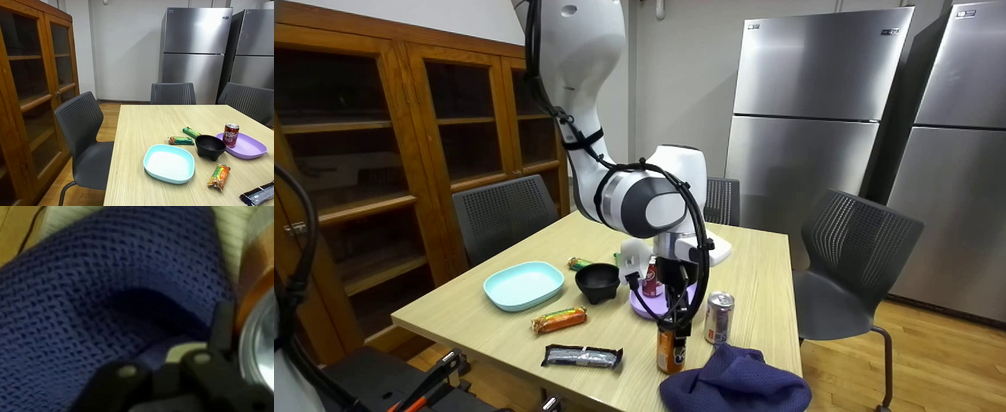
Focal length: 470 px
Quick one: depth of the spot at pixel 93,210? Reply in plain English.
0.240 m or so.

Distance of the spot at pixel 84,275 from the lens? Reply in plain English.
About 0.212 m.

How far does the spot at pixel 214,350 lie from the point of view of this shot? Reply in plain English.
0.128 m or so.

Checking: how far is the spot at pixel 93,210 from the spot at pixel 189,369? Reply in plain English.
The distance is about 0.140 m.

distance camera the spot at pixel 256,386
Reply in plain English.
Looks like 0.102 m.

